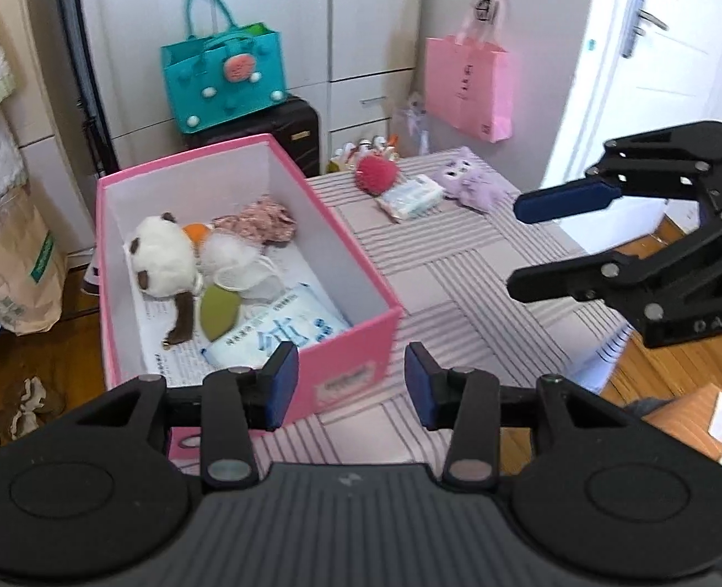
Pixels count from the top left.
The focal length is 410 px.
From this vantage point, how far off is the striped table near (456, 269), in centimetres?
=> 46.9 centimeters
Tell me how far into the scene the pink bag near (472, 87) sits, measured from the camera. I need it in centimetres.
=> 101.4 centimeters
From this vantage point, how far off is the red plush near (376, 173), in centimetres?
=> 53.8 centimeters
I want to know how far the black suitcase near (298, 128) is from the camera. I need it in centimetres.
=> 100.2 centimeters
Determine whether the panda plush near (163, 258) or the point at (84, 337) is closer to the camera.
=> the panda plush near (163, 258)
How far from the camera would you say the pink box near (345, 340) is, in centimetres?
=> 27.2 centimeters
Which of the teal bag near (224, 76) and the purple owl plush near (469, 179) is the camera farther from?
=> the teal bag
How far is the point at (12, 381) from where the picture was taken, in centimetres?
=> 92.6 centimeters
